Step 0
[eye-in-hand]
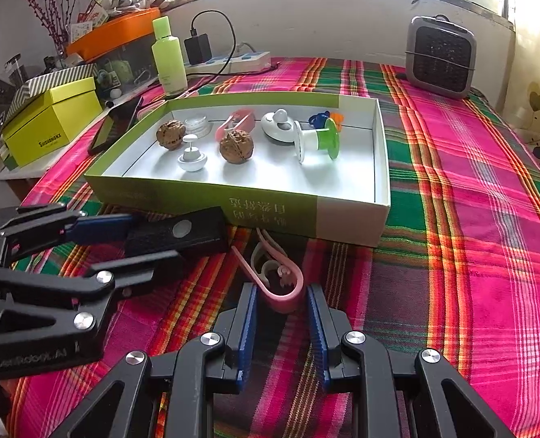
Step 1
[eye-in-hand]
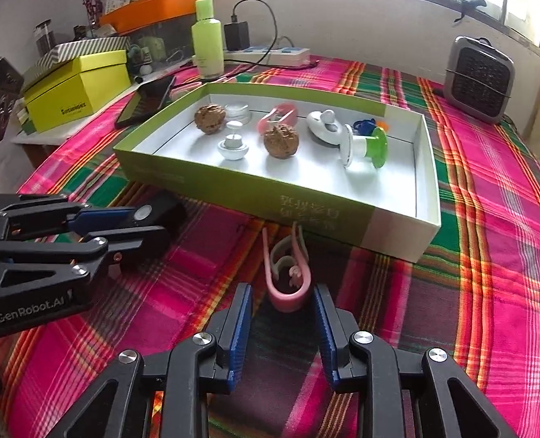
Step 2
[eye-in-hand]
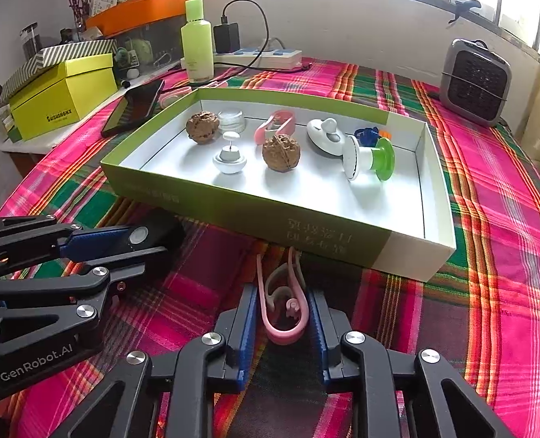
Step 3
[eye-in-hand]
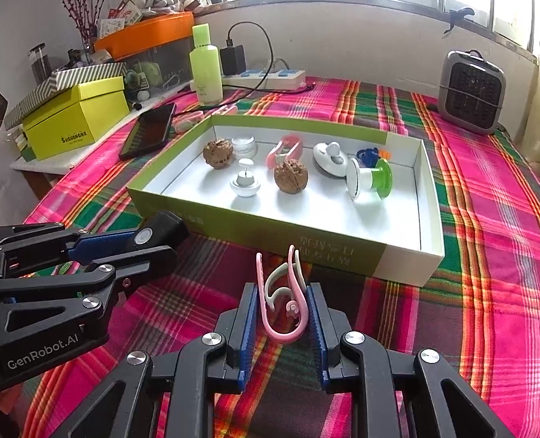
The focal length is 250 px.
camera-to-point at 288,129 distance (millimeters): 258
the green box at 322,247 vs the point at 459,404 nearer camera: point at 459,404
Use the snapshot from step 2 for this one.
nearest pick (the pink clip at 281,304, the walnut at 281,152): pink clip
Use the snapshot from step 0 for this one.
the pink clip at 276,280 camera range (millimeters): 132
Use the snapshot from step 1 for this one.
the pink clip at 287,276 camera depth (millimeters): 131
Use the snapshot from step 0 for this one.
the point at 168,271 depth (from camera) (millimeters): 122
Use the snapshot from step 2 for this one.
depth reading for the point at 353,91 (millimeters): 322
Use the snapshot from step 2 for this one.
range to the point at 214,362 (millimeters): 70
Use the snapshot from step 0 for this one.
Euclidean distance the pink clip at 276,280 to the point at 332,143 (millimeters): 112
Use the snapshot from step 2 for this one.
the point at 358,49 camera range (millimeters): 468
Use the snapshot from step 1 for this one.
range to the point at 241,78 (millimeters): 360
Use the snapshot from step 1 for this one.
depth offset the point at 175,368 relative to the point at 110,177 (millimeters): -154
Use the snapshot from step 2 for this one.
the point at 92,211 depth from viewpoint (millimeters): 179
